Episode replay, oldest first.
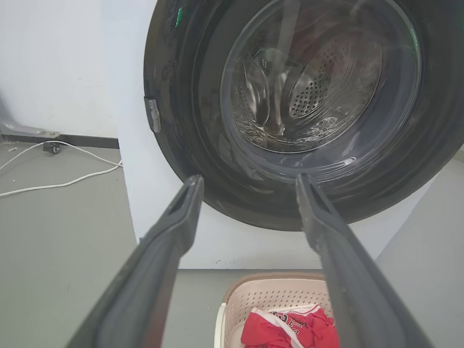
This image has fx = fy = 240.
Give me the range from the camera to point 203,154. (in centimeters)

38.4 cm.

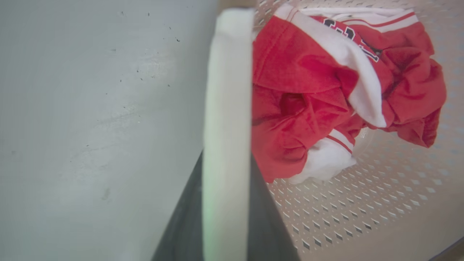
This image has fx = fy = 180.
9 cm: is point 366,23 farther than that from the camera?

Yes.

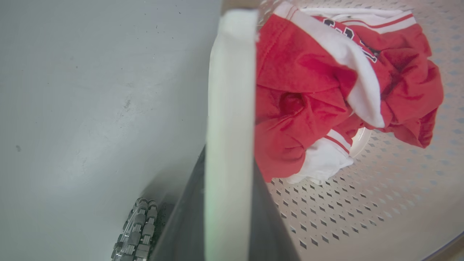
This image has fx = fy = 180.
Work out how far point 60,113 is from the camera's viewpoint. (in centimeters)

36.7 cm.

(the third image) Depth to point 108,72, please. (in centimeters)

37.2 cm.

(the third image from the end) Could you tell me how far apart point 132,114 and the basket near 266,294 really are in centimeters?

43.8 cm.

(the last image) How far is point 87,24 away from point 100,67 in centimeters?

8.8 cm.

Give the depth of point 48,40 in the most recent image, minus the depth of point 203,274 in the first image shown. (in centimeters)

-31.0 cm.

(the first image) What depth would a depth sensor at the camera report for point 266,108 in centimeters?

41.8 cm.

